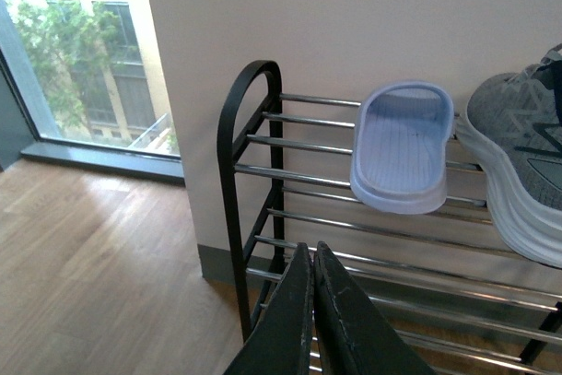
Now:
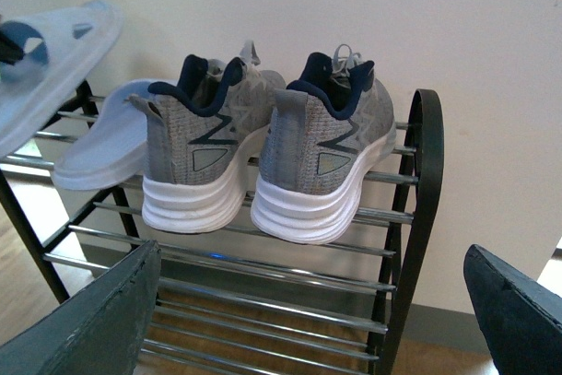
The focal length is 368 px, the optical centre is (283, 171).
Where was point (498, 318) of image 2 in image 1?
on the gripper
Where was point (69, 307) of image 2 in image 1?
on the gripper
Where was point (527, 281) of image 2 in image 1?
on the gripper
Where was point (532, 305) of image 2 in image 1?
on the gripper
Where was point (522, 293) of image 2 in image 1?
on the gripper
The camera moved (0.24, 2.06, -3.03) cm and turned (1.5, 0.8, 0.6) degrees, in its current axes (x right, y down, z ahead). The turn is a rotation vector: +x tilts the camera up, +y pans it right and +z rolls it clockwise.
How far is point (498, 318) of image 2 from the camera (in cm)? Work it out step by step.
Match in image 1: it moves with the camera, so can't triangulate
Estimated depth ≈ 8.4 cm
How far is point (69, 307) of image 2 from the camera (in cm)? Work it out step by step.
Match in image 1: it moves with the camera, so can't triangulate
Estimated depth ≈ 7.0 cm
